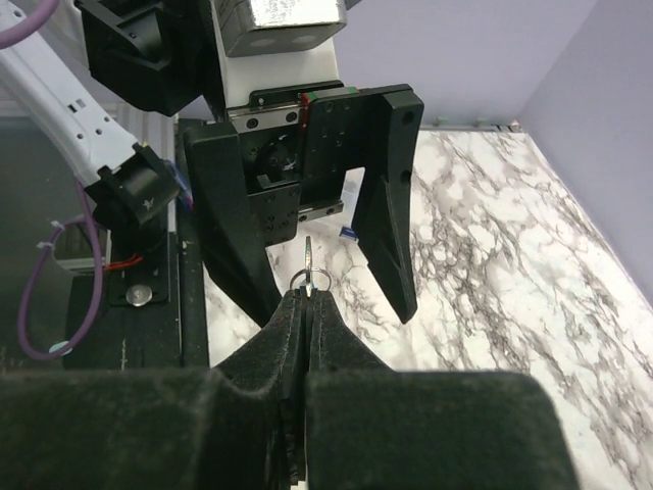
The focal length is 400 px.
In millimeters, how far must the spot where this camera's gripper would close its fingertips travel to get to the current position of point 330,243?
457

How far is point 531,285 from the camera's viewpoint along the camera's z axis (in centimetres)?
63.8

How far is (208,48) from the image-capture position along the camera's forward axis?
0.23 meters

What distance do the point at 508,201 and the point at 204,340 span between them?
1.914 feet

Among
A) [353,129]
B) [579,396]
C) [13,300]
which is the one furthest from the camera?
[579,396]

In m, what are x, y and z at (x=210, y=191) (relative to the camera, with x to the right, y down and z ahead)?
(-0.052, -0.025, 0.174)

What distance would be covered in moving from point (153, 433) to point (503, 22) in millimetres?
874

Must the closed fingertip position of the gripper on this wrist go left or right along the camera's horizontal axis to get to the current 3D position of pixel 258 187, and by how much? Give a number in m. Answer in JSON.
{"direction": "left", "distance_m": 0.032}

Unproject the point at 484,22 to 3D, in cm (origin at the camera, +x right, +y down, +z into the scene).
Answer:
(27.8, -40.5, 71.2)

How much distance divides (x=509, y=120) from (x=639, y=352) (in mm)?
565

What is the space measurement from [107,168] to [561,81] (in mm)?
852

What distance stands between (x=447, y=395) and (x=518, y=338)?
2.024ft

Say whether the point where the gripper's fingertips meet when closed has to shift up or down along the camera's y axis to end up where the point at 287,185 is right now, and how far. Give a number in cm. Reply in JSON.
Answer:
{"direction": "up", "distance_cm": 5.4}

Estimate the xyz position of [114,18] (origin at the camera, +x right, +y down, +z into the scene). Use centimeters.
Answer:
(-13.1, -14.0, 24.2)

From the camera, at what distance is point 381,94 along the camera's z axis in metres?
0.20

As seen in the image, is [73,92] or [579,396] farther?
[579,396]

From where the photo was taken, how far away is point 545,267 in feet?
2.19

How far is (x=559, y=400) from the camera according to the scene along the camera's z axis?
21.06 inches

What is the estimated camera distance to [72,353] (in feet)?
1.46

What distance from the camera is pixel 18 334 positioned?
445 millimetres

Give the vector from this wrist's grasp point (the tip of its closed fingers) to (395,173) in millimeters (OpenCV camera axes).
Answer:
(41, -60, 66)

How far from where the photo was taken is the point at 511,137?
86.2 cm

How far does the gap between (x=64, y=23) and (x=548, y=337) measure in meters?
0.66

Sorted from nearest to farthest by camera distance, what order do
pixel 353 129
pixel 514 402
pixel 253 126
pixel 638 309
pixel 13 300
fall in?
pixel 514 402 → pixel 253 126 → pixel 353 129 → pixel 13 300 → pixel 638 309

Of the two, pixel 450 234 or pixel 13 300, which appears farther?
pixel 450 234

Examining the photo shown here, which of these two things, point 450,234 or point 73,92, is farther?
point 450,234

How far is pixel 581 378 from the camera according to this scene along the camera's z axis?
561mm
